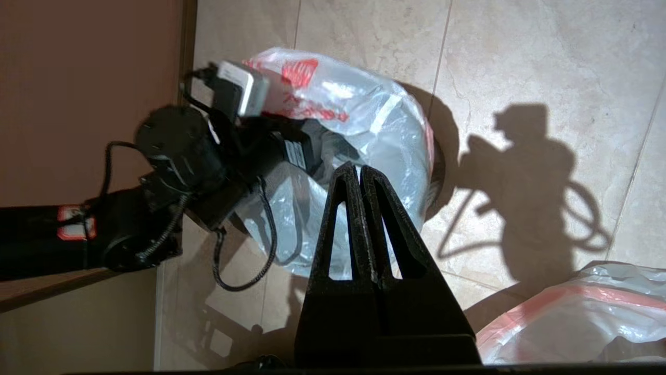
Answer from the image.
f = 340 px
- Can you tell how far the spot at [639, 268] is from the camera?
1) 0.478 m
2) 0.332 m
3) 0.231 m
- 1
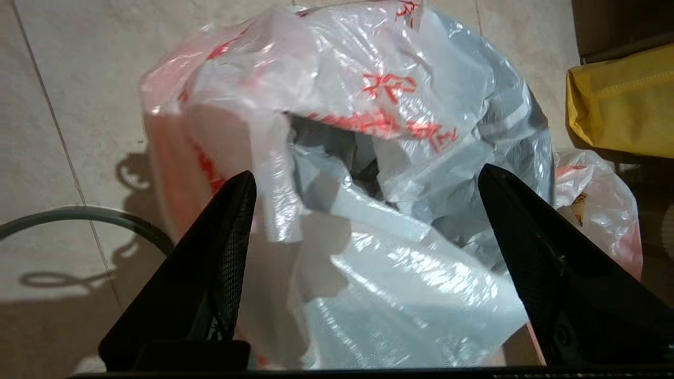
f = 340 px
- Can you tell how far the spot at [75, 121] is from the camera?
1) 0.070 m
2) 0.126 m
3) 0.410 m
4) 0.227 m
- 3
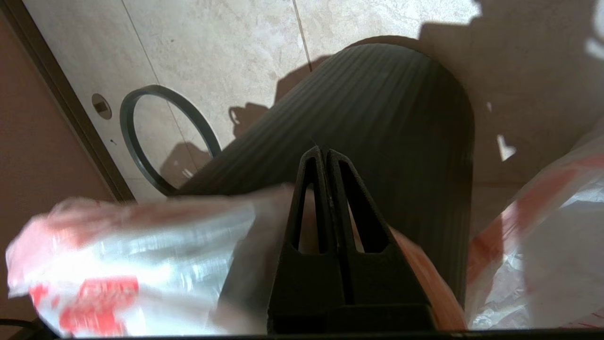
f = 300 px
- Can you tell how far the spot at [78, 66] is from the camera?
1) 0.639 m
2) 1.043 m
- 1
